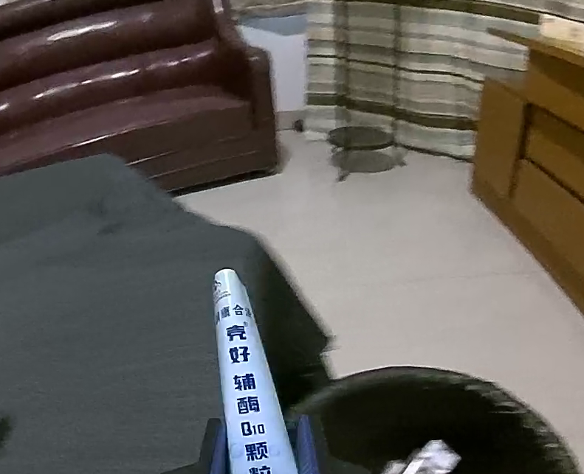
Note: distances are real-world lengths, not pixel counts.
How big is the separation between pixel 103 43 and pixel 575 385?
2109 millimetres

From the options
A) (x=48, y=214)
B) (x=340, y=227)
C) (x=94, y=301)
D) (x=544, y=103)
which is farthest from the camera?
(x=340, y=227)

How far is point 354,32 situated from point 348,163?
0.588 metres

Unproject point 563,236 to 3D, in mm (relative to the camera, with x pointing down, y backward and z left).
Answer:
(-34, -1094, -752)

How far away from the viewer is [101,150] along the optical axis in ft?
4.932

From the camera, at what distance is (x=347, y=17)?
5.829 feet

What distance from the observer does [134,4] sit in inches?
70.42

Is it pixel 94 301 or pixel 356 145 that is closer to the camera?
pixel 94 301

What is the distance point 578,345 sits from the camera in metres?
0.945

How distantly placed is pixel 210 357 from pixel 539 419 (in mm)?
245

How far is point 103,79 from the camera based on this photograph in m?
1.740

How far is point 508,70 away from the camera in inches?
62.13

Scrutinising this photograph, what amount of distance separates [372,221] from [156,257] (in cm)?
125.5

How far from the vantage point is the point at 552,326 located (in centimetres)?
101.5

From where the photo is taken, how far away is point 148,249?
0.293 meters

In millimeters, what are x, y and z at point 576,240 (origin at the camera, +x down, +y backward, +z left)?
(-24, -1038, -758)

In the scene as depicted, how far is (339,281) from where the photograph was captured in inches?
47.65

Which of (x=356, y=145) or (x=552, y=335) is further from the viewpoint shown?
(x=356, y=145)

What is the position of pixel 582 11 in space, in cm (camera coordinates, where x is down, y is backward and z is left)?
(-92.4, -130.8, -110.5)

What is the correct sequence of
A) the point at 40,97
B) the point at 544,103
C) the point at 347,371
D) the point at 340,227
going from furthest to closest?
the point at 40,97 > the point at 340,227 > the point at 544,103 > the point at 347,371

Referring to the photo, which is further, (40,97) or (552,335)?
(40,97)

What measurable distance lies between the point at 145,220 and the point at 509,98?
1249 mm

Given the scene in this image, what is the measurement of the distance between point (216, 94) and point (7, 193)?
1.413 meters
